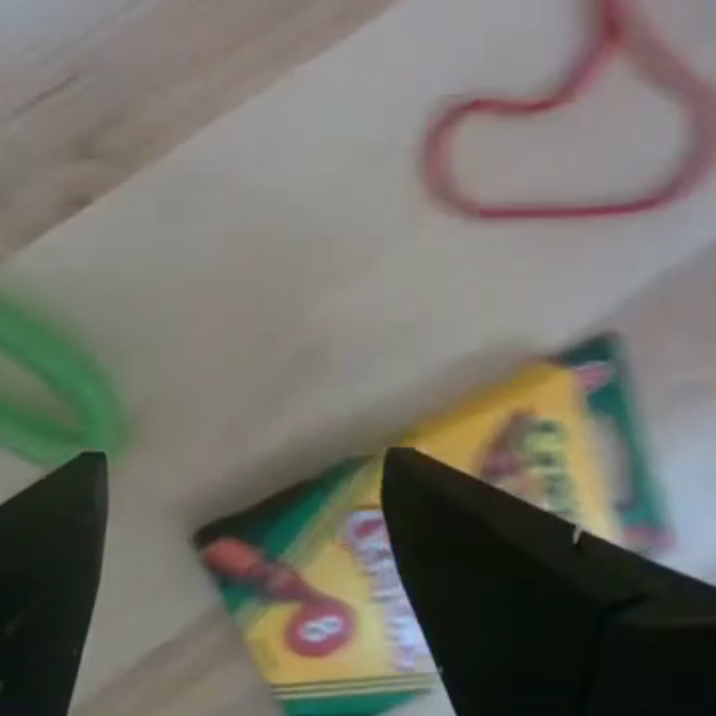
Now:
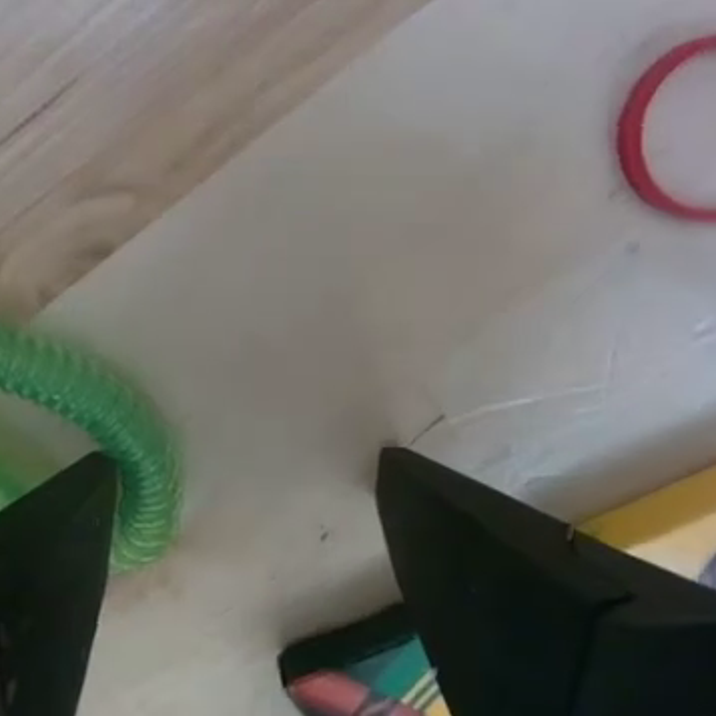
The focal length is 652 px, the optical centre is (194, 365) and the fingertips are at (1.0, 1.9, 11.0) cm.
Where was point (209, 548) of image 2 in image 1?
[143, 447]
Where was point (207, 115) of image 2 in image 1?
[178, 105]
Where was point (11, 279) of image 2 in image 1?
[11, 216]
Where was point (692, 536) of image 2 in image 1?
[469, 431]
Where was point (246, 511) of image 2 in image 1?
[174, 418]
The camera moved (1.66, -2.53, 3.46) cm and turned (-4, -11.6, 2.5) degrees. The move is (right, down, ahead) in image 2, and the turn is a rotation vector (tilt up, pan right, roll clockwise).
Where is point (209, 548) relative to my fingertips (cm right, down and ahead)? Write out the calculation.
Same point in image 1: (143, 447)
Lens distortion: small
Corrected for the turn = (143, 447) rotated by (4, 11.6, -2.5) degrees = (278, 401)
Disparity in y = 401 − 548 = -147 px
Pixels from centre = 401 − 365 = 36 px
Depth = (focal length × move down − pixels from centre × move ahead) / disparity = (652 × (-2.53) − 36 × 3.46) / (-147) = (-1649.56 − 124.56) / (-147) = -1774.12 / (-147) = 12.1 cm
Right of the camera = (x − centre x) × depth / focal length = (209 − 194) × 12.1 / 652 = 0.3 cm
Down from the camera = (y − centre y) × depth / focal length = (548 − 365) × 12.1 / 652 = 3.4 cm
From the fingertips = (right, down, depth) − fingertips = (0.3, 3.4, 12.1) − (1.0, 1.9, 11.0) = (-0.7, 1.5, 1.1) cm
Between the fingers? no
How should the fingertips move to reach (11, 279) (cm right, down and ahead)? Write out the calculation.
Same point in image 1: (11, 216)
Lens distortion: small
Corrected for the turn = (11, 216) rotated by (4, 11.6, -2.5) degrees = (138, 179)
Disparity in x = 138 − 11 = 127 px
Pixels from centre = 138 − 194 = -56 px
Depth = (focal length × move right − pixels from centre × move ahead) / disparity = (652 × 1.66 − (-56) × 3.46) / 127 = (1082.32 − (-193.76)) / 127 = 1276.08 / 127 = 10.0 cm
Right of the camera = (x − centre x) × depth / focal length = (11 − 194) × 10.0 / 652 = -2.8 cm
Down from the camera = (y − centre y) × depth / focal length = (279 − 365) × 10.0 / 652 = -1.3 cm
From the fingertips = (right, down, depth) − fingertips = (-2.8, -1.3, 10.0) − (1.0, 1.9, 11.0) = (-3.8, -3.2, -1.0) cm
Between the fingers? no
